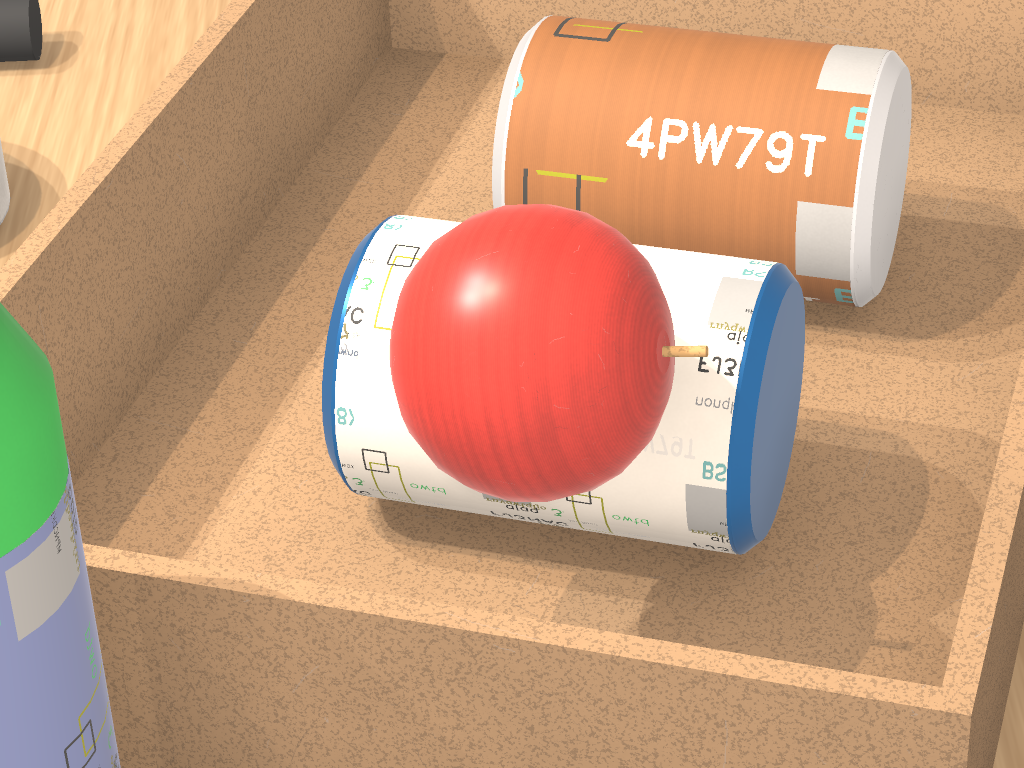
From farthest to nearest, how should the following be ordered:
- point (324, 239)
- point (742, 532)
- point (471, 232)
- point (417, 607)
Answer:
point (324, 239) > point (742, 532) > point (471, 232) > point (417, 607)

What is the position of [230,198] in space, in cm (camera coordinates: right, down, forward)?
(-8.5, -5.6, 76.4)

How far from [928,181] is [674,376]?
0.223 m

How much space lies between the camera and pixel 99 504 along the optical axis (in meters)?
0.677

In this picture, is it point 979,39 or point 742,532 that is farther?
point 979,39

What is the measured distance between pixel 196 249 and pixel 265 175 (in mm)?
54

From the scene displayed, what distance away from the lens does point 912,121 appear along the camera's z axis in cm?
83.2

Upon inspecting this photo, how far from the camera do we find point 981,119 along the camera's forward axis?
83.2cm

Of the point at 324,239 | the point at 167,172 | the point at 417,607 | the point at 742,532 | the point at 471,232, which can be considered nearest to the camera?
the point at 417,607

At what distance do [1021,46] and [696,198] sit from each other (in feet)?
0.552

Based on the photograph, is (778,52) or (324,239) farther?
(324,239)

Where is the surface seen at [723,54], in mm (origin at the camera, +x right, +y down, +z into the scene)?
(60, -93, 717)

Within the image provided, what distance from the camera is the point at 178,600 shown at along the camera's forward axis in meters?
0.538

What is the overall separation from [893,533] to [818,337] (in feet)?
0.303

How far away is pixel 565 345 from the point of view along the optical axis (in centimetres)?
54.7

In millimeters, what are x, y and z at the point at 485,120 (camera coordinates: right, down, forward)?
(-9, -88, 843)

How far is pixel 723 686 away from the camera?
0.507m

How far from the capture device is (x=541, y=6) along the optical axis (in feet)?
2.830

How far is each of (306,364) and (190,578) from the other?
0.652 feet

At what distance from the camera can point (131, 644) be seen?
21.66 inches

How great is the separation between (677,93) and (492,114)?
14.6 centimetres

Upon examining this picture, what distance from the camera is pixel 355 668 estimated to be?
0.534 meters

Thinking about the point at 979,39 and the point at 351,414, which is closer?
the point at 351,414
